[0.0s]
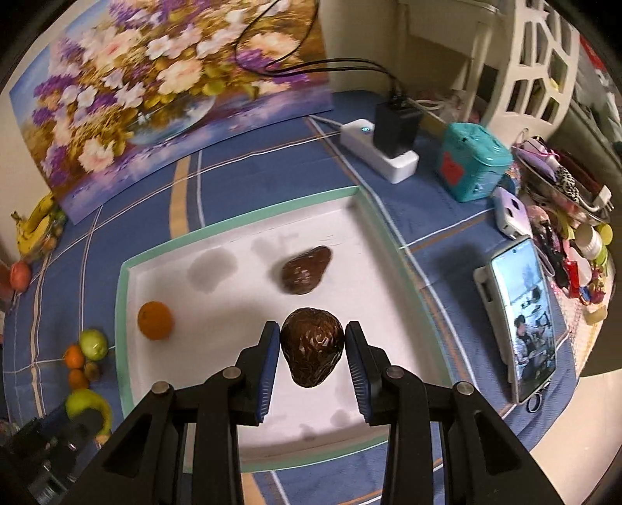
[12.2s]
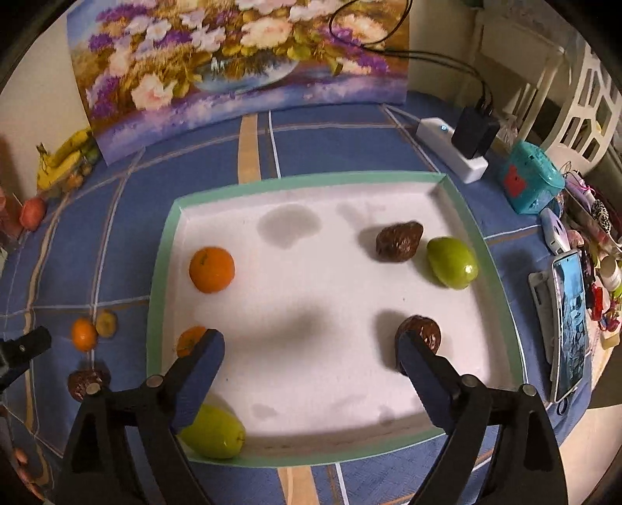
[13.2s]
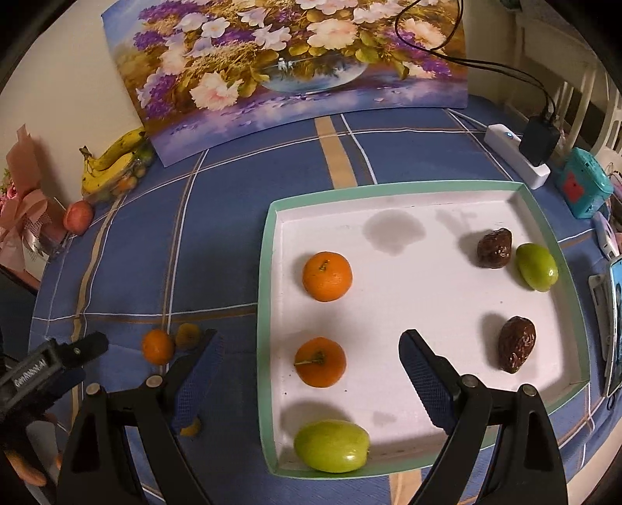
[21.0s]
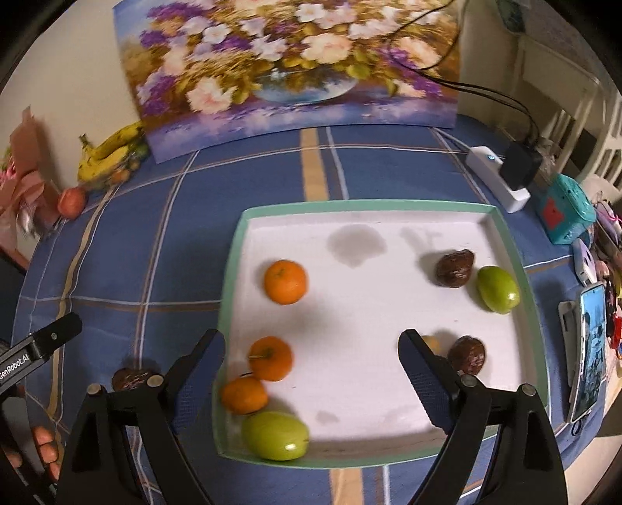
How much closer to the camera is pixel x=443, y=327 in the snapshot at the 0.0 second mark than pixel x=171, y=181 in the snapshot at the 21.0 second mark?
13.5 cm
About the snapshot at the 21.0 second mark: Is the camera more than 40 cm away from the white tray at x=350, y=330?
no
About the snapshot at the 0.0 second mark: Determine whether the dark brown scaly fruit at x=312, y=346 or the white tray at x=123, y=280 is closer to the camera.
the dark brown scaly fruit
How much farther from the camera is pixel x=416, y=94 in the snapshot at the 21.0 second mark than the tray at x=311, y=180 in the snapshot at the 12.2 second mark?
8.1 cm
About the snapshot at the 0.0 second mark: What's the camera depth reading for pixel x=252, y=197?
27.0 cm
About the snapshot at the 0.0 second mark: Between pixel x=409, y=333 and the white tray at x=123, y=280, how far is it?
30.3 cm
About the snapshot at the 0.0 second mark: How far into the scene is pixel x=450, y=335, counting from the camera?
18.6 cm
